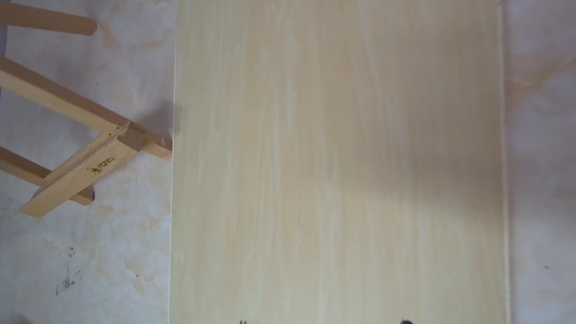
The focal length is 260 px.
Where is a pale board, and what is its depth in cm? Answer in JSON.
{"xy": [339, 185], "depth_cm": 20.9}
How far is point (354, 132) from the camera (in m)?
0.206
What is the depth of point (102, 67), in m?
0.353
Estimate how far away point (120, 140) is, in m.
0.235
